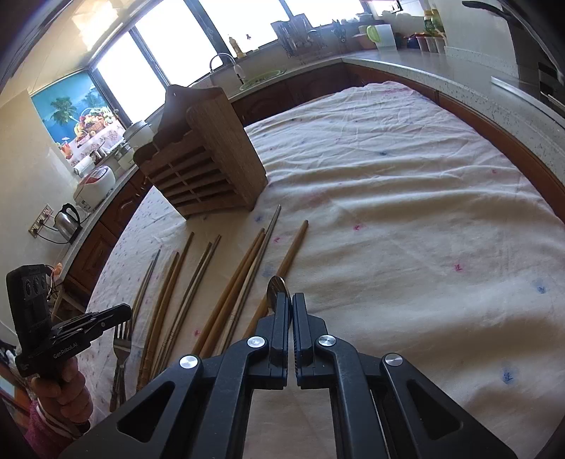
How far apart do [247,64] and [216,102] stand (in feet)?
5.439

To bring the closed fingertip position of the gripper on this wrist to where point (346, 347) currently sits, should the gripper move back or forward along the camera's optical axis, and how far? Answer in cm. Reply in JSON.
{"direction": "back", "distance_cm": 5.5}

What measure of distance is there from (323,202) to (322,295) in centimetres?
9.8

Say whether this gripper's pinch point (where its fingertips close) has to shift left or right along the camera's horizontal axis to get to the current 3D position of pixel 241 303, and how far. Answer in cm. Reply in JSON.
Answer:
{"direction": "left", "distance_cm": 3.8}

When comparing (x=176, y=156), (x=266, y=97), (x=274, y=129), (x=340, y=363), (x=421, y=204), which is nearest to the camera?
(x=340, y=363)

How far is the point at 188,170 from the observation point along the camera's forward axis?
22.8 cm

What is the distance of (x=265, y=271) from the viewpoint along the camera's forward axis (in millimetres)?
185

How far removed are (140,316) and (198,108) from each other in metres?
0.240

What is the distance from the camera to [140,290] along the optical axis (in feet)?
0.772

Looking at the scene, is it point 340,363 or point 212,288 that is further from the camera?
point 212,288

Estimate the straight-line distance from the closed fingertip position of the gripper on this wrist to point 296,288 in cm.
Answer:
3.4

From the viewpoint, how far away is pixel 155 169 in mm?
243

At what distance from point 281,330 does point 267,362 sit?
0.019 meters

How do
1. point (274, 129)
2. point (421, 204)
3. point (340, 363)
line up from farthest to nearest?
point (274, 129) > point (421, 204) > point (340, 363)

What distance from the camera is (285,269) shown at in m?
0.175

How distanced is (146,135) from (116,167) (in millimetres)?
411

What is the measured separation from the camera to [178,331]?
0.176m

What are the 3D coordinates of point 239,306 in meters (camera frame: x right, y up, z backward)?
(-0.039, -0.052, -0.169)

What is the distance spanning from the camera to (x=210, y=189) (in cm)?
24.4

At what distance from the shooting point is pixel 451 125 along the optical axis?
21.9 cm

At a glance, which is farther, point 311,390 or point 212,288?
point 212,288

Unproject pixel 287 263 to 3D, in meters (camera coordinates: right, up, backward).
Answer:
(0.000, -0.017, -0.178)

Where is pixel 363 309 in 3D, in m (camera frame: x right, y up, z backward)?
(0.051, -0.044, -0.133)

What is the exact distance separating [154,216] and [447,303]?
1.475 feet

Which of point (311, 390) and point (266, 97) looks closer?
point (311, 390)

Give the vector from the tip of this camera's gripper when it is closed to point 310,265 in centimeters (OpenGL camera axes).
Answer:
(1.7, 1.8, -4.1)

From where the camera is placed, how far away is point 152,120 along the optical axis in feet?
5.228
